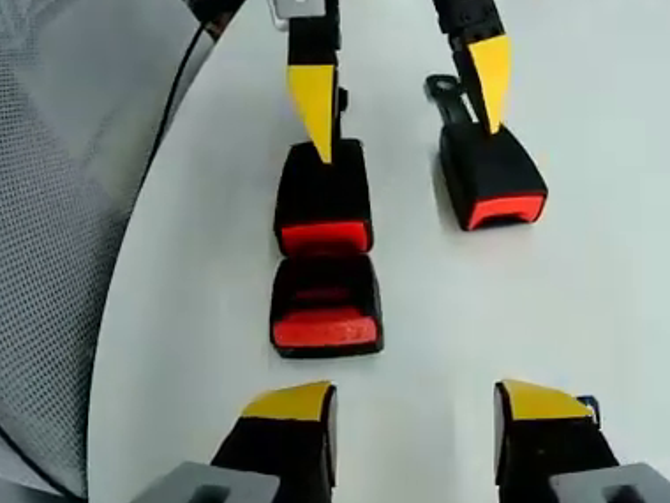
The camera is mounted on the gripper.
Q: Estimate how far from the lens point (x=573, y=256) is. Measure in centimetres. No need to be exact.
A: It's 20cm away.
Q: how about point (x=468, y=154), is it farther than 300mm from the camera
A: No.
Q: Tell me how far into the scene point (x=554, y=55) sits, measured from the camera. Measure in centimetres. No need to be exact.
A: About 31cm.
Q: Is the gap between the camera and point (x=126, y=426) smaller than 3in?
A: No.
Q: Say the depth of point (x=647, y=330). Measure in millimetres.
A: It's 162mm away.
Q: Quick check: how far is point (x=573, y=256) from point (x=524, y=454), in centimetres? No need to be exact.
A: approx 17cm
